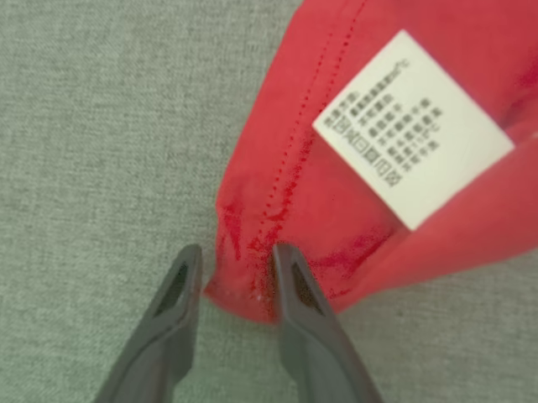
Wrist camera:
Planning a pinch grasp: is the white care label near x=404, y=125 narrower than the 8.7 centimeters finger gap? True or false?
true
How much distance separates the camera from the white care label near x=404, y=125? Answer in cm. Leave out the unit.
9.0
